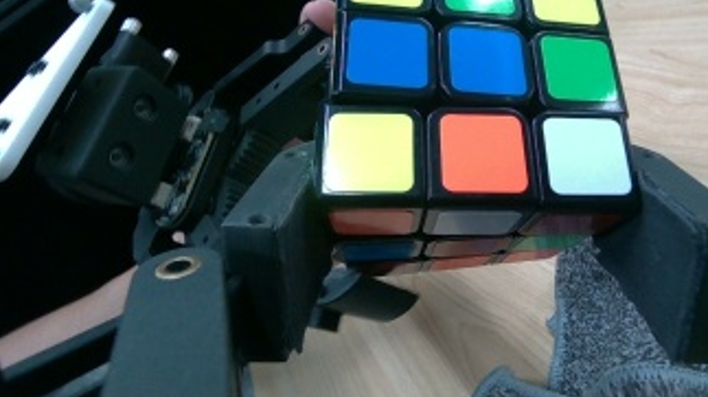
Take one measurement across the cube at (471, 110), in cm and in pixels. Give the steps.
Real span ≈ 5.3 cm
Edges: (323, 110), (625, 110)
Span in pixels = 625 - 323 = 302 px
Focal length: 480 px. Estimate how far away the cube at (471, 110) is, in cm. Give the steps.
Depth = focal length × real span / span in pixels = 480 × 5.3 / 302 = 8.4 cm
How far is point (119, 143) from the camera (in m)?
0.16
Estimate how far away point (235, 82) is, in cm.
18.6
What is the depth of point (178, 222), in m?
0.16
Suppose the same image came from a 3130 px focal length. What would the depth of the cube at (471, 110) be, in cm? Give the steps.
Depth = focal length × real span / span in pixels = 3130 × 5.3 / 302 = 54.9 cm
